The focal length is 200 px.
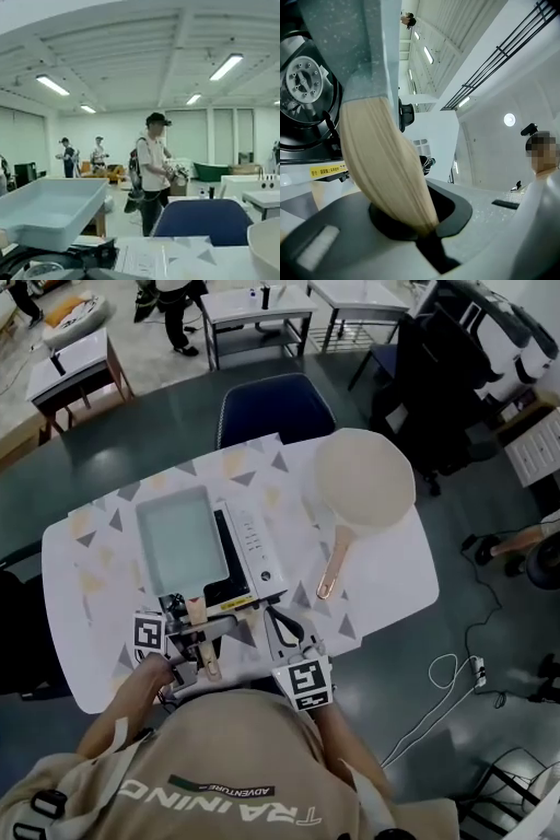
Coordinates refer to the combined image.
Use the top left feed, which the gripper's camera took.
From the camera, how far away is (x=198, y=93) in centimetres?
535.9

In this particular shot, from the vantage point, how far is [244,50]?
3.352 meters

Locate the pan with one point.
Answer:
(42,207)

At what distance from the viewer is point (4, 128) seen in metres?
3.923

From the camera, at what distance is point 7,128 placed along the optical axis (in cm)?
400.4

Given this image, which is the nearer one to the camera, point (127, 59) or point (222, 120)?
point (127, 59)

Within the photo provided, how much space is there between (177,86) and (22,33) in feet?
13.344

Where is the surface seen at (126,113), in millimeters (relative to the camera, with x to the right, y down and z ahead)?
(-372, -763, 5671)

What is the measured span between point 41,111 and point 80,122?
124.7 centimetres

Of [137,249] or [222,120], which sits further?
[222,120]

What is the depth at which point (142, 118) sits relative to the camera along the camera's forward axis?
18.622ft

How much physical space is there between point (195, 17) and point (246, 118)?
434.0 cm

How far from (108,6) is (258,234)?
2025mm

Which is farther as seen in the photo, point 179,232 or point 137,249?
point 179,232

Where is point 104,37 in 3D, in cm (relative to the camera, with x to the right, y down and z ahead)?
(-44.5, -146.3, 268.3)

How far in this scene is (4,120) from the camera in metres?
3.933

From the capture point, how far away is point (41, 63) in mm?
3051

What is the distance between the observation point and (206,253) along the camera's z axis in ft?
1.545
